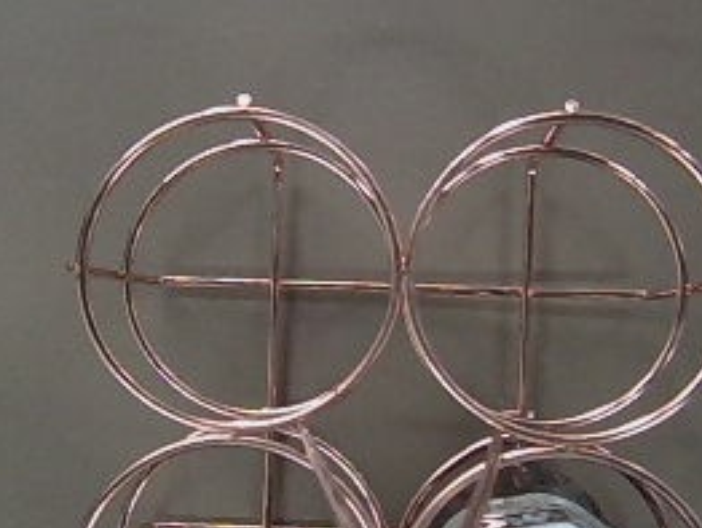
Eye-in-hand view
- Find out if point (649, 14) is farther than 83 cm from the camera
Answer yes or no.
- No
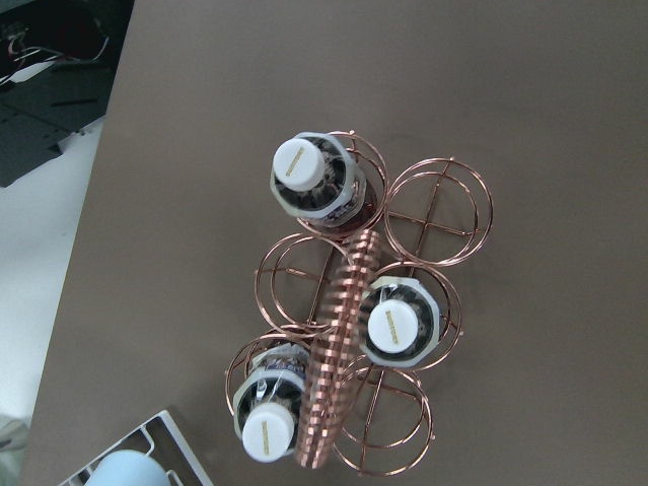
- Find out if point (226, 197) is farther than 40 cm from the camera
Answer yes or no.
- Yes
